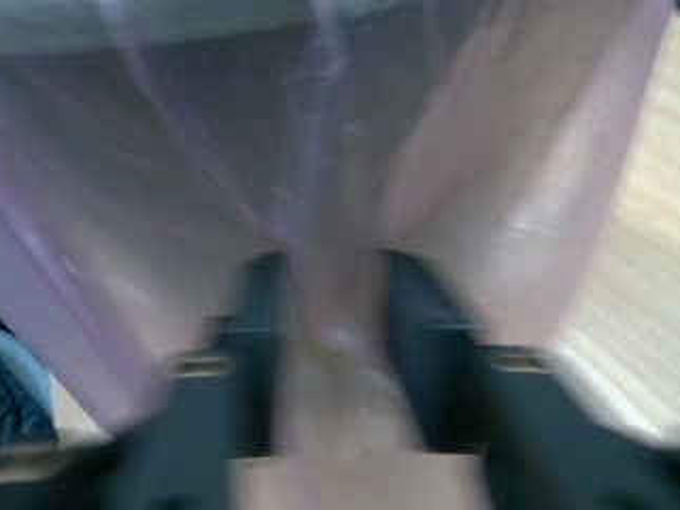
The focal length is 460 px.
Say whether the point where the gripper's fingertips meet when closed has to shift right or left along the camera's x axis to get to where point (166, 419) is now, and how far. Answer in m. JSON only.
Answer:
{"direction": "left", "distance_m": 0.020}

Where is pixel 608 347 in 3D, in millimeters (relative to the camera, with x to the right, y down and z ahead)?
(130, 45, 238)

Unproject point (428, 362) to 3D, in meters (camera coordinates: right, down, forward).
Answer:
(0.015, 0.018, 0.080)

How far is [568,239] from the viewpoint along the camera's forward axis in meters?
0.284

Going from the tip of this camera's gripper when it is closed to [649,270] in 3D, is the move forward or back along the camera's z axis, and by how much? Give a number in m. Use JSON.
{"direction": "forward", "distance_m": 0.154}

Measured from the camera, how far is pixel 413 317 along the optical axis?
8.3 centimetres

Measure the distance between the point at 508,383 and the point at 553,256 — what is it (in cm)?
23.1

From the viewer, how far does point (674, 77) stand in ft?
1.297

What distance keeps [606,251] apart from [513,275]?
0.060m

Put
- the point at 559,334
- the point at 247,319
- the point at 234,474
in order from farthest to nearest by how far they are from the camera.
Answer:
the point at 559,334 → the point at 247,319 → the point at 234,474

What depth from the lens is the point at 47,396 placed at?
298 mm

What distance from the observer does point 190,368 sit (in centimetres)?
6.7

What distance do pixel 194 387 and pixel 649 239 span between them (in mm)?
296

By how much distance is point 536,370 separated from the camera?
7.0 cm

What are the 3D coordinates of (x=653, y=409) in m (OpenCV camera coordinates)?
(0.137, 0.068, 0.217)

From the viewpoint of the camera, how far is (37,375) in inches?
12.15

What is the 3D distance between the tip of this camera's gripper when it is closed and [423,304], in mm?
34

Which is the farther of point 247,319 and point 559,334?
point 559,334

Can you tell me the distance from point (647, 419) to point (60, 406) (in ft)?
0.917

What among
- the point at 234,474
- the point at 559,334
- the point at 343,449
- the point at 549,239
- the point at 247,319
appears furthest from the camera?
the point at 549,239

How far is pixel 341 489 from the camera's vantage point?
18.5 centimetres

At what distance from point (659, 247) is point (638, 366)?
0.084m

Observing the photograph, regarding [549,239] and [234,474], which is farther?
[549,239]

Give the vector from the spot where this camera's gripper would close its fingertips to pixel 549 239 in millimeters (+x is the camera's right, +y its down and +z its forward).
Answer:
(123, -16, 169)

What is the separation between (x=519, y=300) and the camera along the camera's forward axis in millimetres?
254

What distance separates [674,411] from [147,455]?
239 mm

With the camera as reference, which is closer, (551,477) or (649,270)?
(551,477)
